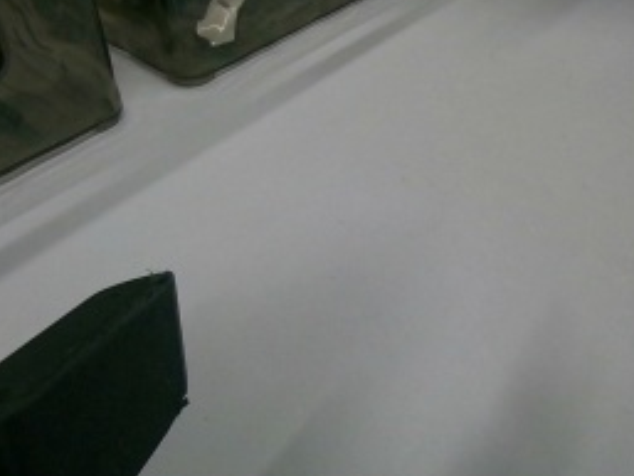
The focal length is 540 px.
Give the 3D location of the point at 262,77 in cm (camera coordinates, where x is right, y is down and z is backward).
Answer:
(-2.1, -6.5, -22.5)

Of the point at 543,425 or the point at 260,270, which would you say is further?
the point at 260,270

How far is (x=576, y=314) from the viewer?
151mm

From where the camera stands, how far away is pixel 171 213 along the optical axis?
17.5 centimetres

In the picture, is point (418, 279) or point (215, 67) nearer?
point (418, 279)

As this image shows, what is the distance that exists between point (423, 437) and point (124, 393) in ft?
0.260

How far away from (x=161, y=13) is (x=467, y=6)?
163mm

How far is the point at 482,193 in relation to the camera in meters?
0.185

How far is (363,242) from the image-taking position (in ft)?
0.552

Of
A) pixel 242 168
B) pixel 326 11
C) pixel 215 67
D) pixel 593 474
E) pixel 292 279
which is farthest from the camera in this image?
pixel 326 11

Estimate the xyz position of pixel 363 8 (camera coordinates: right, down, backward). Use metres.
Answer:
(0.024, -0.114, -0.270)

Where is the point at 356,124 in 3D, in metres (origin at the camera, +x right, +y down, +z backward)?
(0.016, -0.044, -0.208)

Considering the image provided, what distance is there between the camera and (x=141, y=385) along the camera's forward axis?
0.076 metres

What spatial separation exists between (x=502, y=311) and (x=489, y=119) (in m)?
0.096

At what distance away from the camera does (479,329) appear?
5.81 inches

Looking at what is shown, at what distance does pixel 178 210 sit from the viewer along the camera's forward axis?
0.575 feet

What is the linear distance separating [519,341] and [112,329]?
113mm

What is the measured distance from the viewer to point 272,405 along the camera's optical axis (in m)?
0.132

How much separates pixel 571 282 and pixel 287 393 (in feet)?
0.308

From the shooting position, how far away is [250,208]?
177mm

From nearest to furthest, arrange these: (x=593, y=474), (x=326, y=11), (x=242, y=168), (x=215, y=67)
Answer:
(x=593, y=474)
(x=242, y=168)
(x=215, y=67)
(x=326, y=11)

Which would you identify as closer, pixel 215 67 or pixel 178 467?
pixel 178 467

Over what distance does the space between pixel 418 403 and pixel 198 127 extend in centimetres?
12.7
